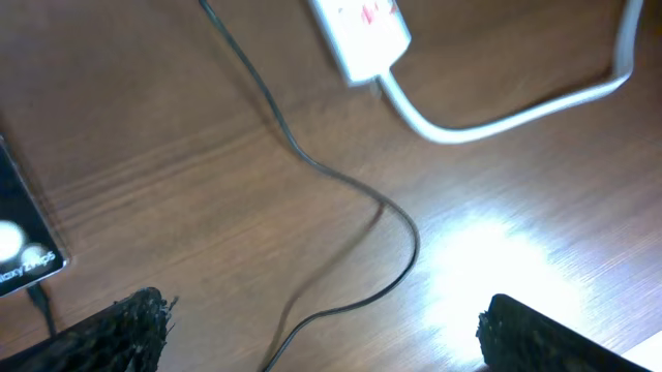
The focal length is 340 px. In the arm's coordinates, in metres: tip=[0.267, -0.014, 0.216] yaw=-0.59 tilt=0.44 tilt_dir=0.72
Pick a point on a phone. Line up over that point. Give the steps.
Phone: at (33, 257)
Going straight down, the gripper lands at: (299, 221)
Error right in the image ≈ -0.232 m
Error up in the image ≈ -0.031 m
Image right, in the arm's axes = (cos(yaw), sin(yaw)) = (cos(-0.59), sin(-0.59)) = (0.831, -0.556)
Image up, in the arm's axes = (-sin(yaw), cos(yaw)) = (0.556, 0.831)
Move = error right × image right + error up × image up = -0.232 × (0.831, -0.556) + (-0.031) × (0.556, 0.831) = (-0.210, 0.103) m
New position = tip + move = (0.267, -0.014) + (-0.210, 0.103) = (0.057, 0.089) m
Length of the move = √((-0.210)² + 0.103²) = 0.234 m
Lined up before moving (within 0.02 m)? 0.234 ≥ 0.02, so no
